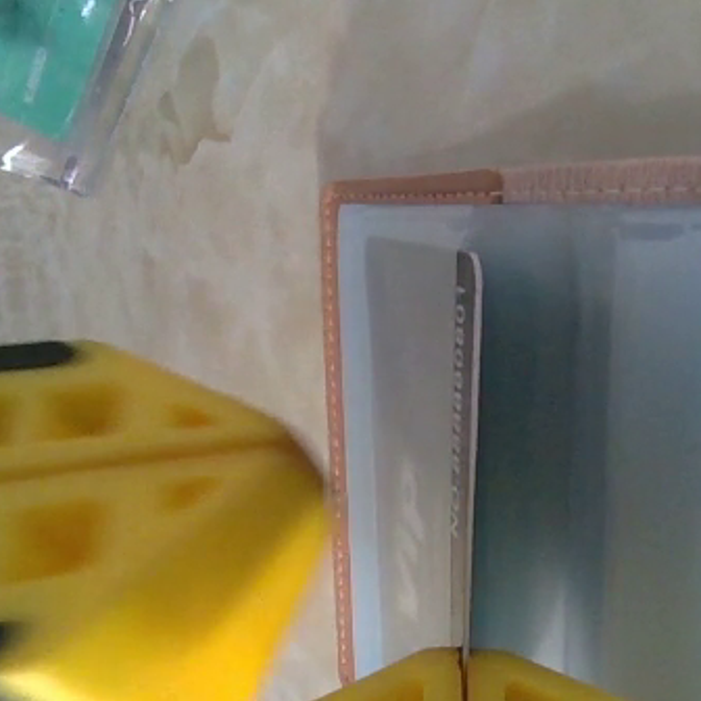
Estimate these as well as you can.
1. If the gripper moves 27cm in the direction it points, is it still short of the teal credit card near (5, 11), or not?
no
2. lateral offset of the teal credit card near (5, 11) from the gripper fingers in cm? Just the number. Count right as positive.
-12.3
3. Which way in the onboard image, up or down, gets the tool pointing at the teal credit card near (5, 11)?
up
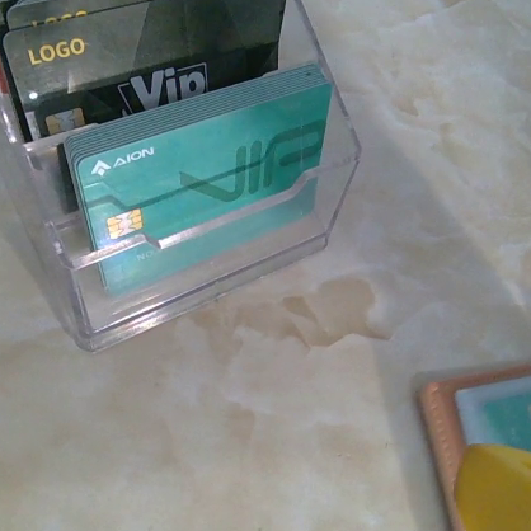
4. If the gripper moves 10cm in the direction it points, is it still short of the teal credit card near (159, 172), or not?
no
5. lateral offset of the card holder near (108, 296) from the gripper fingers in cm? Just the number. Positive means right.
-3.3
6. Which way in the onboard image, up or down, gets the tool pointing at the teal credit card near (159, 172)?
up
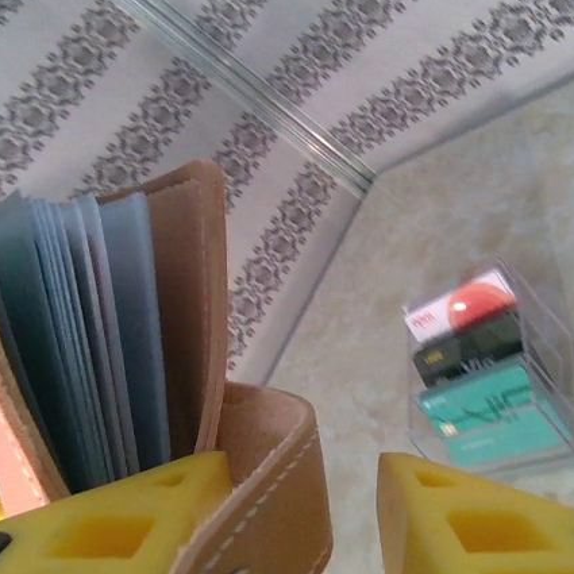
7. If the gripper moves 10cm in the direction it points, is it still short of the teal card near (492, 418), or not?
yes
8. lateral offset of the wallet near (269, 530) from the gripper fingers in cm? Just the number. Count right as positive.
-0.5
